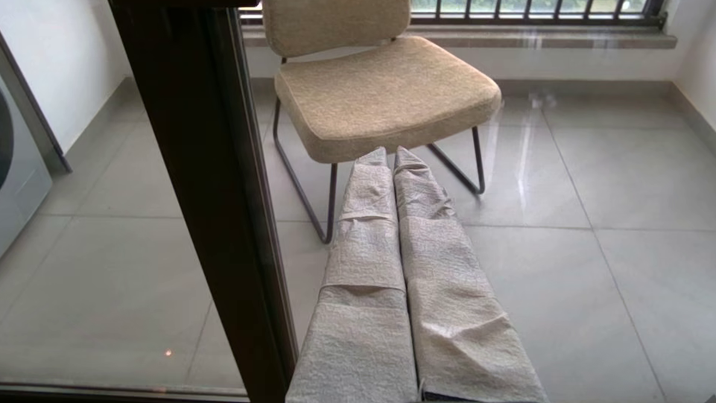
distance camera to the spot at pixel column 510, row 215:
155.0 cm
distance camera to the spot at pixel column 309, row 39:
156.7 cm
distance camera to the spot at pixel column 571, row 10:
192.8 cm
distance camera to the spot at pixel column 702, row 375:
113.8 cm
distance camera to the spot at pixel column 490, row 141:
179.0 cm
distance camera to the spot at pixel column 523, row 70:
198.5 cm
